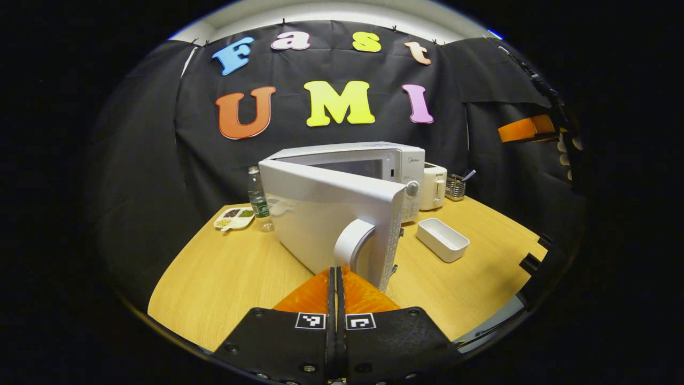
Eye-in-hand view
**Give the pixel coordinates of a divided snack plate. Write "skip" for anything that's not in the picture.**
(234,218)

